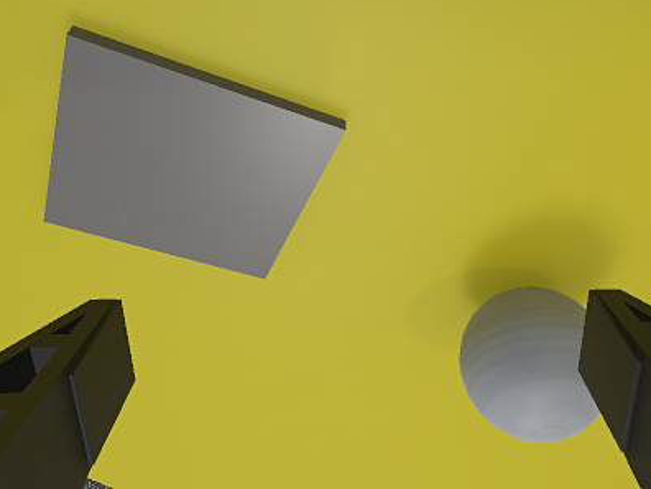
Q: please estimate depth for the ball at column 528, row 364
In centimeters, please.
A: 21.7 centimeters from the camera.
Q: Left or right of the gripper: the ball at column 528, row 364?
A: I'd say right.
Q: what's the side-to-side gap from the fingers to the tile at column 180, row 157
In centimeters, please.
A: 5.8 centimeters to the left to line up with the tile at column 180, row 157.
Q: L/R offset to the spot at column 120, row 32 from the tips? In centimeters, please.
A: Close to 6.8 centimeters to the left.
Q: What lateral offset separates the spot at column 395, row 351 from the gripper's fingertips? In centimeters, please.
A: Estimate: 2.0 centimeters to the right.
